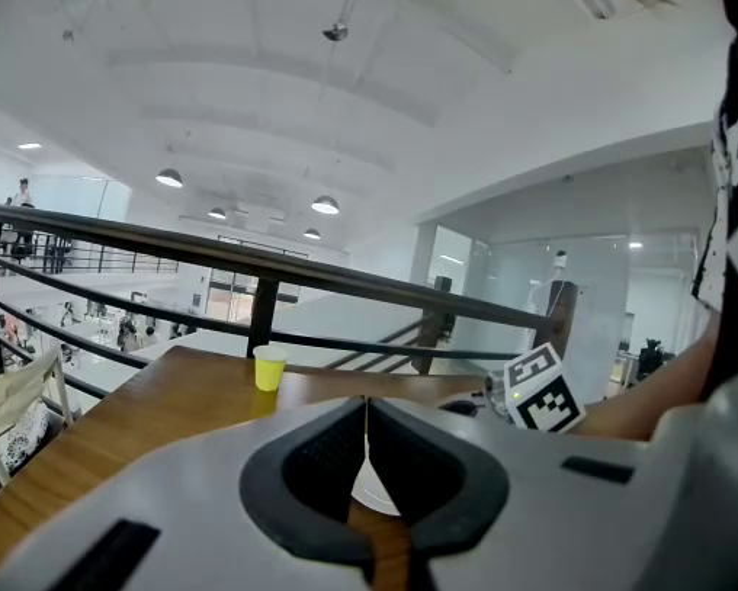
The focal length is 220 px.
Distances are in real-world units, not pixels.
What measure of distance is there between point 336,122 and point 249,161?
2179mm

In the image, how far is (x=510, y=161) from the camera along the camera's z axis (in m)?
1.62

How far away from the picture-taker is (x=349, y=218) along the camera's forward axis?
4.88 metres

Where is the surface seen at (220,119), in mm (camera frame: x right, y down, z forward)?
(-2608, -3097, 2768)

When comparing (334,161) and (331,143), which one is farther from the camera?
(334,161)

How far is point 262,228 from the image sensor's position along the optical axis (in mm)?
5266

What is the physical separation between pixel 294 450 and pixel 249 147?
16.607 feet

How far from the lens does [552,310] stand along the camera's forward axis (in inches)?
46.40

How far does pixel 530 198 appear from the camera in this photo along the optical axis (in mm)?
2804

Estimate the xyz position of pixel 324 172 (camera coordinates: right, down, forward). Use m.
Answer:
(-0.897, -2.527, 4.084)

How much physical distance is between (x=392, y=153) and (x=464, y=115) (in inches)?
59.63

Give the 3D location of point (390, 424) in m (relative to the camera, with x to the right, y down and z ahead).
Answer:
(0.009, 0.055, 0.087)

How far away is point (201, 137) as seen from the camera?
3.05 meters

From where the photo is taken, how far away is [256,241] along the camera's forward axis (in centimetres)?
537.0

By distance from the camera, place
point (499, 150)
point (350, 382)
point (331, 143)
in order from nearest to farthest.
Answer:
point (350, 382) < point (499, 150) < point (331, 143)

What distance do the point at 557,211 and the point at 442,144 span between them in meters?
1.96

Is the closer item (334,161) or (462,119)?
(462,119)

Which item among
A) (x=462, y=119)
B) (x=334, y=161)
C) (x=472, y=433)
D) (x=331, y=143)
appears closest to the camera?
(x=472, y=433)

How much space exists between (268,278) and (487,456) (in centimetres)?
61.6

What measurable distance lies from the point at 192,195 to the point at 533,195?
283.70 inches

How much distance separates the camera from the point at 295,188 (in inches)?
176.24

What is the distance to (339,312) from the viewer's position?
7.084 ft

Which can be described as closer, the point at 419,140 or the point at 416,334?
the point at 416,334
